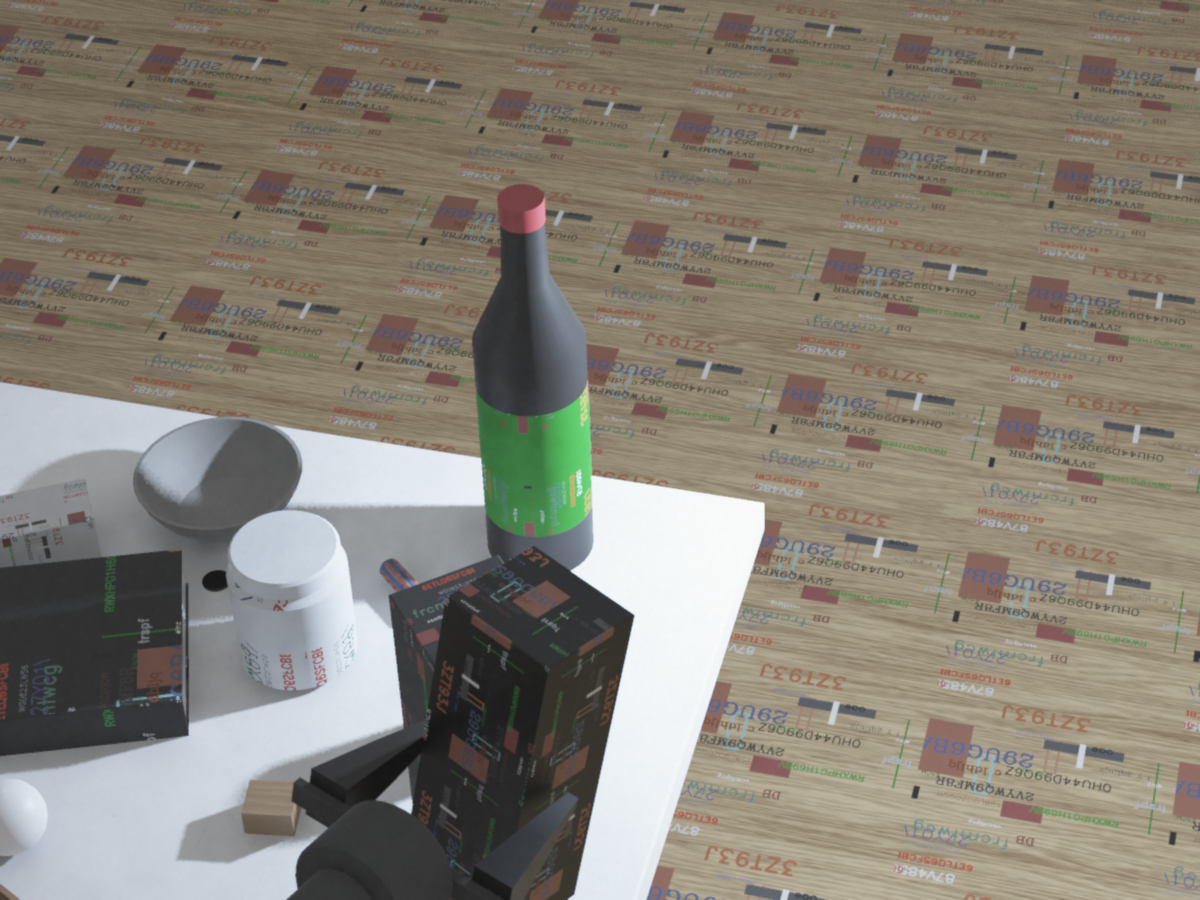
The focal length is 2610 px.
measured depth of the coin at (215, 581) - 1.8 meters.
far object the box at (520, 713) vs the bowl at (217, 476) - The bowl.
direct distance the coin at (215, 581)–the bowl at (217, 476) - 0.1 meters.
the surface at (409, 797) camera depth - 1.7 meters.
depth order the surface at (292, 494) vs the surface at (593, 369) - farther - The surface at (593, 369).
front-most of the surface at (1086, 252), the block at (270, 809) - The block at (270, 809).
